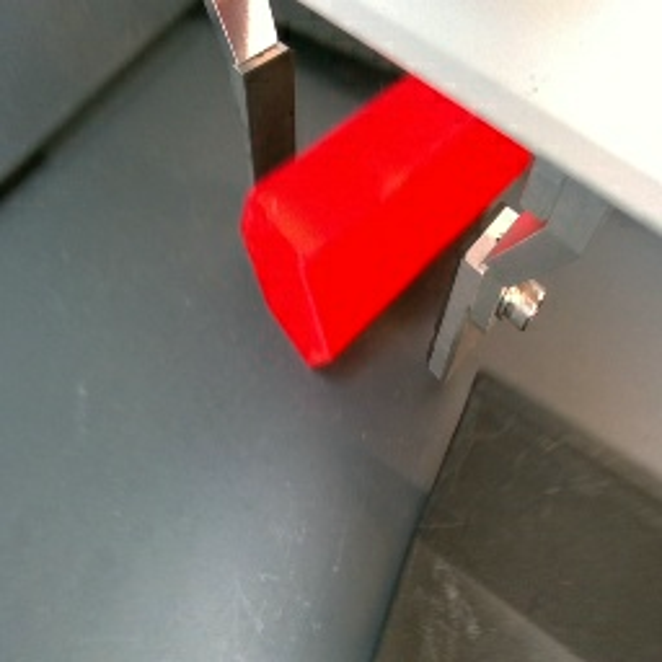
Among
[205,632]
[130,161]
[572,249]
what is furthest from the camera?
[130,161]

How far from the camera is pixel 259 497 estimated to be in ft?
0.419

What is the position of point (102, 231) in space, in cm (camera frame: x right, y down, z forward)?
(-9.6, -3.3, 17.4)

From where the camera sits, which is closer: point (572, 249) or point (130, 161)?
point (572, 249)

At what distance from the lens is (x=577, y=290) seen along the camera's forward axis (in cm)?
15.8

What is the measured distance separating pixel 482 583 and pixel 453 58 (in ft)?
0.323

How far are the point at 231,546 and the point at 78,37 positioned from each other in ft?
0.647

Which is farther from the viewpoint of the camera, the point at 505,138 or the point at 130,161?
the point at 130,161

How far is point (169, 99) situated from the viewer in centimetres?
21.2

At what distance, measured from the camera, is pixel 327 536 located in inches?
4.83

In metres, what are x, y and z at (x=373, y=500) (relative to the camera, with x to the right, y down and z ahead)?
(0.016, 0.039, 0.127)

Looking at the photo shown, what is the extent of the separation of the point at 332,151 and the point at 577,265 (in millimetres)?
111

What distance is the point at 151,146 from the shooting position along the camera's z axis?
0.197 m

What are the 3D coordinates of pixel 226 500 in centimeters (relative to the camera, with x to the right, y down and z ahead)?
(-3.1, 3.9, 12.7)

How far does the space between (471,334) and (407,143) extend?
0.049 meters

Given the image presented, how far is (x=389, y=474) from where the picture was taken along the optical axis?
0.130m

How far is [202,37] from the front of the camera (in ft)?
0.770

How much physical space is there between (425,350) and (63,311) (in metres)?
0.140

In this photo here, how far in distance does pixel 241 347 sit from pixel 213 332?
0.012m

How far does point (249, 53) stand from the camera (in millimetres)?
144

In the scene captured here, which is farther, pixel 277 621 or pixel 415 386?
pixel 415 386

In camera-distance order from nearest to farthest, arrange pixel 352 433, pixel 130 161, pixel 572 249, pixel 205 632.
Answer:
pixel 572 249
pixel 205 632
pixel 352 433
pixel 130 161

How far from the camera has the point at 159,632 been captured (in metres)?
0.113
